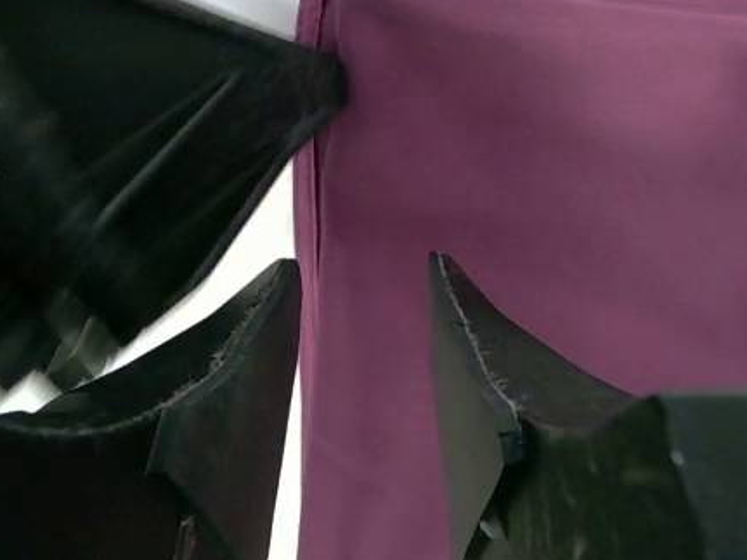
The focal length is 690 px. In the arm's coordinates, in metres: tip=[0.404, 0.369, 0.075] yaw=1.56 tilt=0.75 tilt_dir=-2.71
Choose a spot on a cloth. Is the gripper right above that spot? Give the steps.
Cloth: pixel (673, 162)
Where the gripper would land: (415, 232)
Gap right in the image ≈ 0.061 m
Gap up in the image ≈ 0.024 m
Image right, in the arm's axes = (cos(yaw), sin(yaw)) = (cos(1.56), sin(1.56)) = (0.011, 1.000)
Image up, in the arm's axes = (-sin(yaw), cos(yaw)) = (-1.000, 0.011)
Move = gap right * image right + gap up * image up = 0.061 * (0.011, 1.000) + 0.024 * (-1.000, 0.011) = (-0.023, 0.061) m
Target = tip + move = (0.404, 0.369) + (-0.023, 0.061) = (0.381, 0.430) m
Distance to move = sqrt((-0.023)^2 + 0.061^2) = 0.065 m
Lined up (within 0.02 m)? 0.065 >= 0.02, so no
